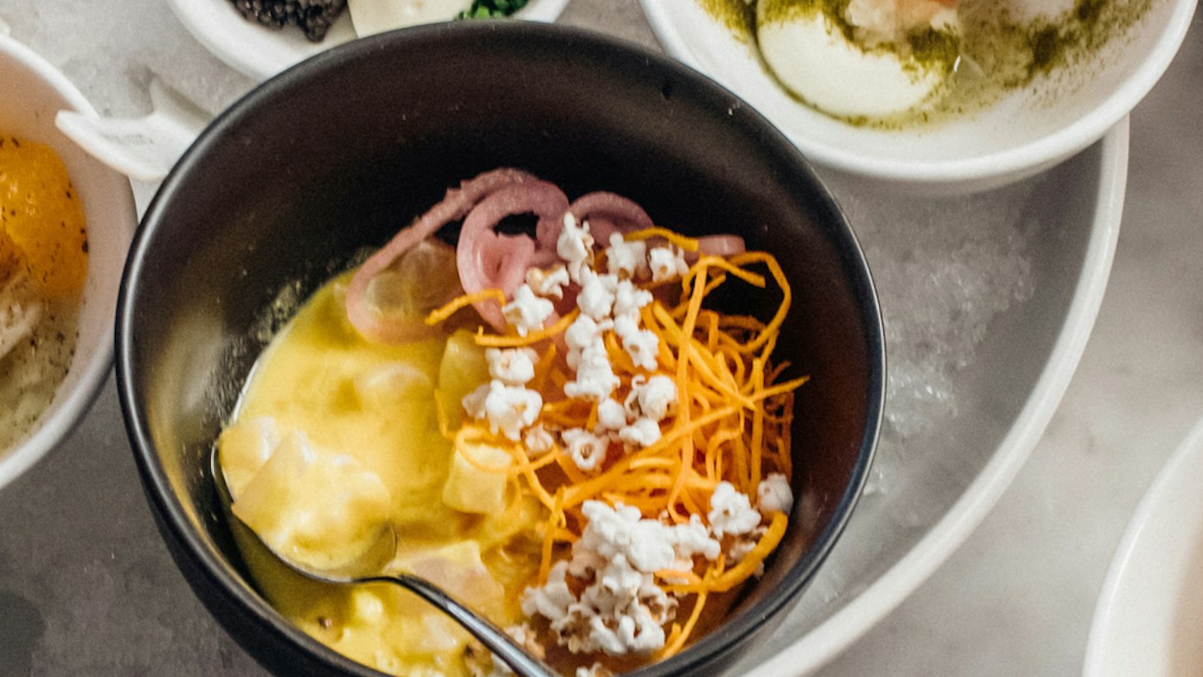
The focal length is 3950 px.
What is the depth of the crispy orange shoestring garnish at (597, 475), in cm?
80.7
